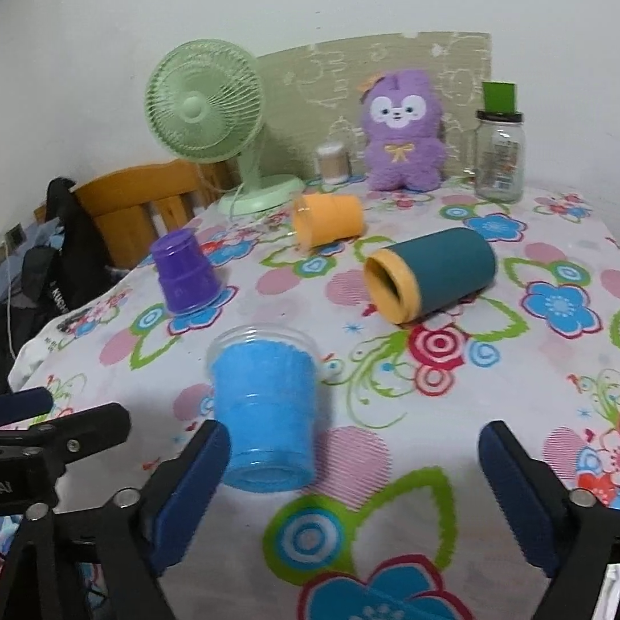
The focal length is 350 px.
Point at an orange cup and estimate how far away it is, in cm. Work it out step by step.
Position in the image: (322, 219)
Opposite edges: (320, 193), (335, 241)
Size in pixels = sqrt((335 - 320)^2 + (241 - 193)^2) = 50 px
Real size: about 6.0 cm
Depth = focal length * real size / size in pixels = 350 * 6.0 / 50 = 42.0 cm
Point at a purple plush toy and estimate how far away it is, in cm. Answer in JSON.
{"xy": [402, 108], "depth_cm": 48.6}
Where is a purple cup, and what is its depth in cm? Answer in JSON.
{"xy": [190, 283], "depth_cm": 33.6}
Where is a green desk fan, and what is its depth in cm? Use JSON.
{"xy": [206, 93], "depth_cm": 40.2}
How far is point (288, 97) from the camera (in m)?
0.577
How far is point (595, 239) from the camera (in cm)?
37.3
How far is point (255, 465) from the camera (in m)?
0.158
